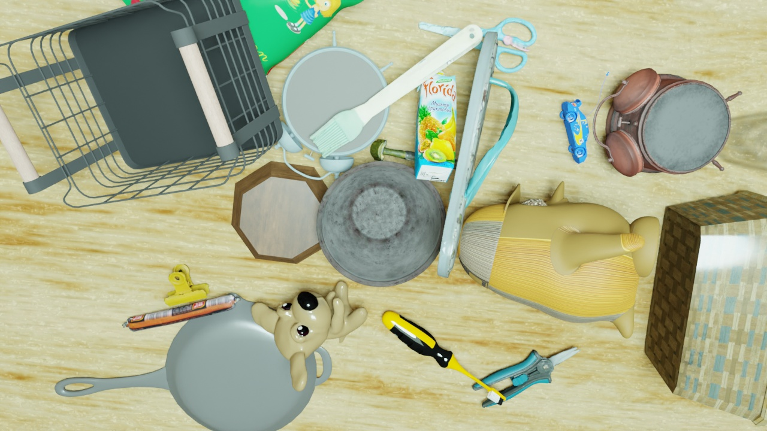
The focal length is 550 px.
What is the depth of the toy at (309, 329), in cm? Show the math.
Edges: (281, 355), (364, 307)
Actual span parallel to the image plane ≈ 11.4 cm
Span in the image = √((364 - 281)² + (355 - 307)²) = 96 px
Distance = focal length · actual span / span in the image = 550 · 11.4 / 96 = 65.3 cm
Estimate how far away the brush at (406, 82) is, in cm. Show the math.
Edges: (316, 146), (483, 33)
Actual span parallel to the image plane ≈ 21.7 cm
Span in the image = √((483 - 316)² + (146 - 33)²) = 202 px
Distance = focal length · actual span / span in the image = 550 · 21.7 / 202 = 59.1 cm
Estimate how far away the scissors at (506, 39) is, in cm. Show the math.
Edges: (420, 22), (514, 72)
Actual span parallel to the image plane ≈ 12.2 cm
Span in the image = √((514 - 420)² + (72 - 22)²) = 106 px
Distance = focal length · actual span / span in the image = 550 · 12.2 / 106 = 63.3 cm
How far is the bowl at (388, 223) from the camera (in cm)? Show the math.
Edges: (316, 223), (444, 223)
Actual span parallel to the image plane ≈ 15.0 cm
Span in the image = 444 - 316 = 128 px
Distance = focal length · actual span / span in the image = 550 · 15.0 / 128 = 64.5 cm
